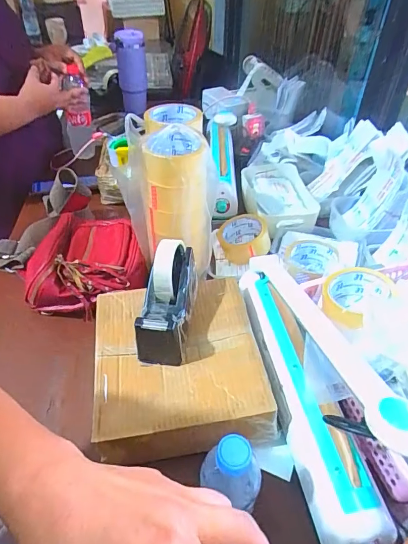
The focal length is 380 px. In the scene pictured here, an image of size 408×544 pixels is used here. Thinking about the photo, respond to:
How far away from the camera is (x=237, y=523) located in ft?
0.69

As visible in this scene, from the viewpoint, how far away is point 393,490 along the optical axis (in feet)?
1.42

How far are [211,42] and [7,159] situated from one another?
46.66 inches

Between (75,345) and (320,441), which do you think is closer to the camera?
(320,441)

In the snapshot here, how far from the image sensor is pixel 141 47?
1056 millimetres

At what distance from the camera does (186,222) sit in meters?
0.60

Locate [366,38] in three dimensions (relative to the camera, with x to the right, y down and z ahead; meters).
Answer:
(0.417, -0.600, 0.967)

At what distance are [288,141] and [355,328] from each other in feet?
1.99

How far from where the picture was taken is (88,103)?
94.5 cm

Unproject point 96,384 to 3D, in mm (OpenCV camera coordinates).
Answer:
(-138, 144, 483)

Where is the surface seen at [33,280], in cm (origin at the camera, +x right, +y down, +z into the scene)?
(-28.5, 1.5, 63.0)

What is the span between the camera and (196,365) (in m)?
0.51

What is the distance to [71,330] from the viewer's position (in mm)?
645

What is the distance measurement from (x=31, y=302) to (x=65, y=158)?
23.92 inches

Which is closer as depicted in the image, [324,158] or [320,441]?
[320,441]

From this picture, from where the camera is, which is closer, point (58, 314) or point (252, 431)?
point (252, 431)

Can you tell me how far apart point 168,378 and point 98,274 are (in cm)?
22.5

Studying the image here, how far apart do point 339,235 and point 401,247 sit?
148 millimetres

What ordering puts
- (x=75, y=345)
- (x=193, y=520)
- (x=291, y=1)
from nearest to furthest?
(x=193, y=520) → (x=75, y=345) → (x=291, y=1)

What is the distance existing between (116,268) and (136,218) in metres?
0.09

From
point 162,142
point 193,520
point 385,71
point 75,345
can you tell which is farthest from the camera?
point 385,71

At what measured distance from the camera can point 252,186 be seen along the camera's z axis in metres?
0.90

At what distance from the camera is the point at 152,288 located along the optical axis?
0.51 metres
